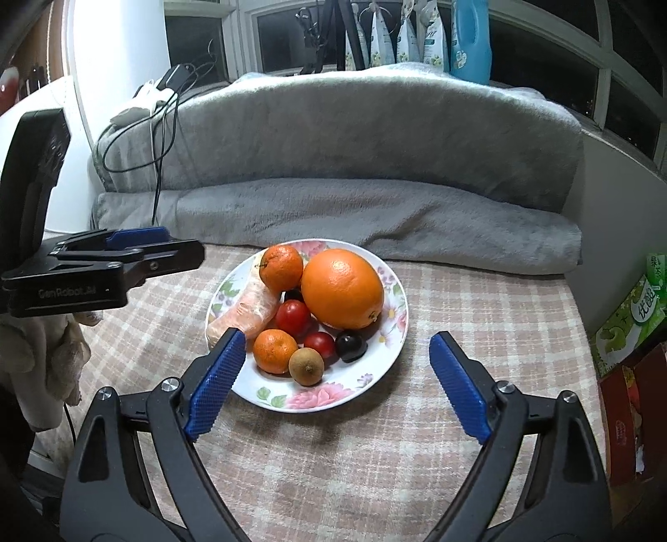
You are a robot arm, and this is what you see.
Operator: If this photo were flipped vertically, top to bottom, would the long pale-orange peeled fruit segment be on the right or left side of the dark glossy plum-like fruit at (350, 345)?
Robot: Left
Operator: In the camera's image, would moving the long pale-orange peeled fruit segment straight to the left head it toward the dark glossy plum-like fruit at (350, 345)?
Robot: No
